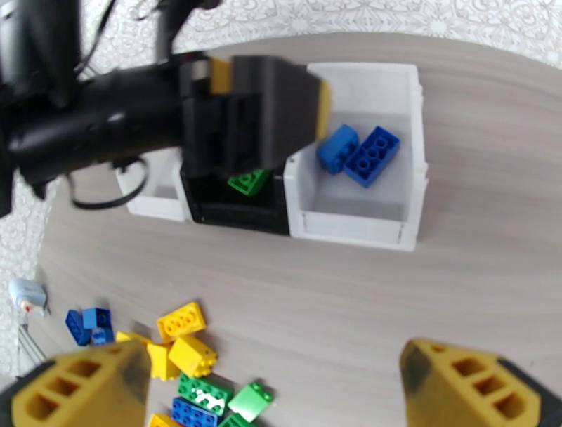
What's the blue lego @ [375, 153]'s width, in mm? 33mm
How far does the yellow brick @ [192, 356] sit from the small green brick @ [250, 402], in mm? 79mm
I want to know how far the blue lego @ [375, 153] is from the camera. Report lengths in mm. 292mm
